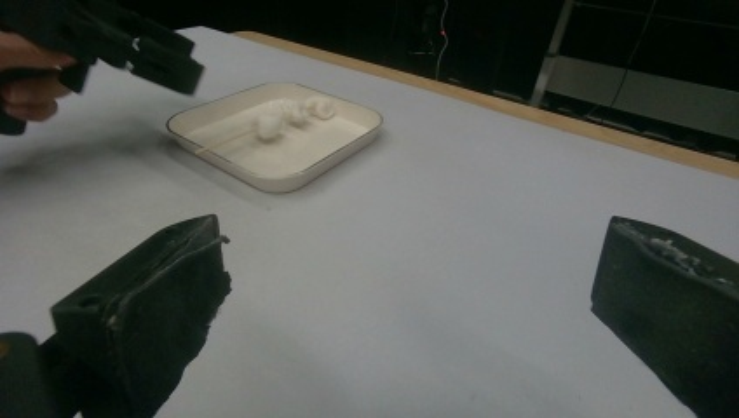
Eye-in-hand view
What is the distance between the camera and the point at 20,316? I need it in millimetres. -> 190
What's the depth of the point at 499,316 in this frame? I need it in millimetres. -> 207
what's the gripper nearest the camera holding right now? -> it isn't holding anything, there's just empty space between its jaws.
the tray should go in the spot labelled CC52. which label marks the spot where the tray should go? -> the tray should go in the spot labelled CC52.
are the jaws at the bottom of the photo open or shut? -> wide open
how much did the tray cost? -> can't tell from the photo
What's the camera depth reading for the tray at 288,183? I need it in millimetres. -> 274
